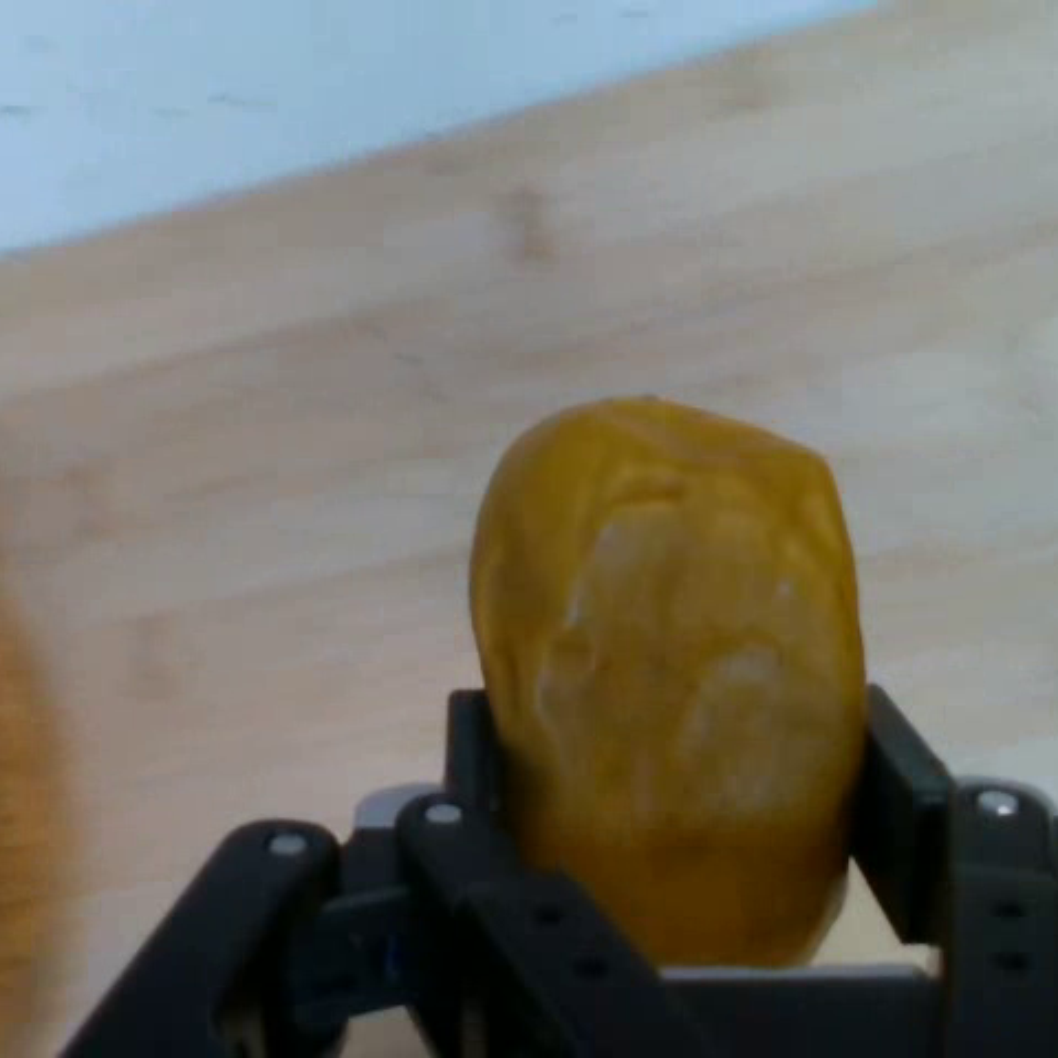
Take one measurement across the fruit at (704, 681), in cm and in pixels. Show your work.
True size ≈ 4.4 cm
Edge pixels: (487, 691), (862, 674)
Size in pixels = √((862 - 487)² + (691 - 674)²) = 375 px
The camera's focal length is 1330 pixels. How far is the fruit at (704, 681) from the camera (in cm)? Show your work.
Distance from the camera = focal length × true size / size in pixels = 1330 × 4.4 / 375 = 15.6 cm
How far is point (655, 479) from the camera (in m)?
0.158
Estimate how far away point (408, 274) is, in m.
0.384
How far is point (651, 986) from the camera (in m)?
0.099
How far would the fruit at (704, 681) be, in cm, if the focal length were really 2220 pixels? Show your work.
Distance from the camera = focal length × true size / size in pixels = 2220 × 4.4 / 375 = 26.0 cm
